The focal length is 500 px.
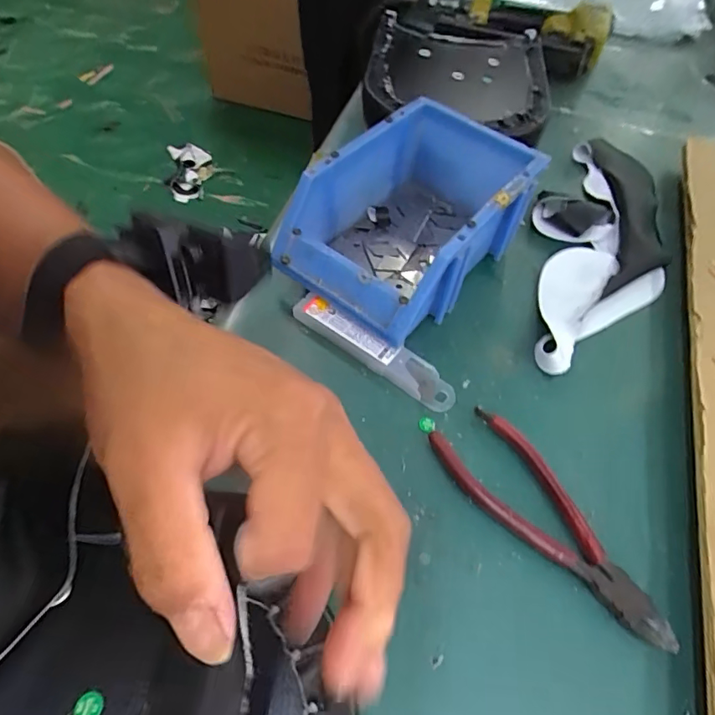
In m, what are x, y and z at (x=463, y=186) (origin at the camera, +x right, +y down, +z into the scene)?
(0.091, -0.147, 0.428)

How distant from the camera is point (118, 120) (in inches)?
67.17

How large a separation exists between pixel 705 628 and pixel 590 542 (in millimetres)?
62

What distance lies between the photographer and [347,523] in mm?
153

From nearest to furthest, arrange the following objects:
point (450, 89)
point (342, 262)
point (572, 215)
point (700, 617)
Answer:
point (700, 617)
point (342, 262)
point (572, 215)
point (450, 89)

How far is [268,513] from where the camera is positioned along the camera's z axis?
0.134 metres

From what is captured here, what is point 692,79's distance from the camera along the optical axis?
0.753m

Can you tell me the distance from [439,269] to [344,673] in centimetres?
22.5

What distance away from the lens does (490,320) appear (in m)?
0.374

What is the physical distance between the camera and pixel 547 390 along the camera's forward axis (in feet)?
1.128

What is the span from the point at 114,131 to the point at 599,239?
1.786 m

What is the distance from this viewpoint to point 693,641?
24.9 centimetres

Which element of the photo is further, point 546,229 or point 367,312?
point 546,229

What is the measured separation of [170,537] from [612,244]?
0.416 m

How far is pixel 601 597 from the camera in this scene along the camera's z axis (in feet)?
0.866

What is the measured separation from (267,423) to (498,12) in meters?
0.681

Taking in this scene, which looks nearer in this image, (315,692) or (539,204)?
(315,692)

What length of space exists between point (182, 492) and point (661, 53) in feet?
2.860

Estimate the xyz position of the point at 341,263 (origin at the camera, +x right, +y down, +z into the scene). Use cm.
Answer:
(-1.1, -6.5, 34.3)

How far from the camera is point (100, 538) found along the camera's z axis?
211mm

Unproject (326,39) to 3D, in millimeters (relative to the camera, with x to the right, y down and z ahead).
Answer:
(-53, -533, 837)

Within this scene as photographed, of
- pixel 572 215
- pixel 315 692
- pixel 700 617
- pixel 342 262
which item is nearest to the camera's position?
pixel 315 692

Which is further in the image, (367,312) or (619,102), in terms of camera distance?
(619,102)
